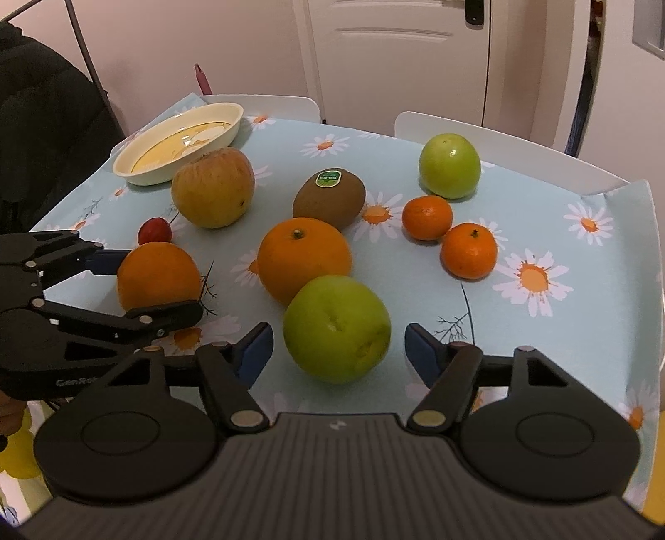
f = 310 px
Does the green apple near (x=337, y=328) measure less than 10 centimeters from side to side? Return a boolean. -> true
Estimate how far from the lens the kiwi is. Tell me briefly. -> 21.6 centimeters from the camera.
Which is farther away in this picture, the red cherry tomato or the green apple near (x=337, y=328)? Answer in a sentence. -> The red cherry tomato is the more distant one.
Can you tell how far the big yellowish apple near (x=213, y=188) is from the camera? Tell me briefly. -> Roughly 21.9 centimeters.
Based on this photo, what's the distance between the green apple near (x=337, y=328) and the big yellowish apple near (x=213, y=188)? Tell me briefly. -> Close to 15.4 centimeters.
